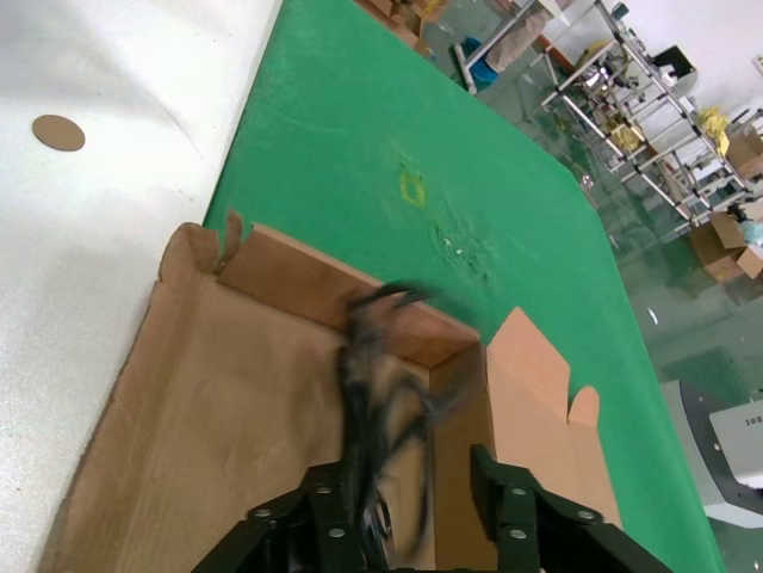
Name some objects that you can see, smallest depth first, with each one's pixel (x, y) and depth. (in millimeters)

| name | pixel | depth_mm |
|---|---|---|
| open brown cardboard box | [225, 393] | 248 |
| white machine | [723, 448] | 1916 |
| yellow plastic bag | [712, 122] | 3662 |
| yellow plastic bag | [626, 137] | 3944 |
| open brown cardboard box | [720, 246] | 4357 |
| metal frame rack | [694, 205] | 4605 |

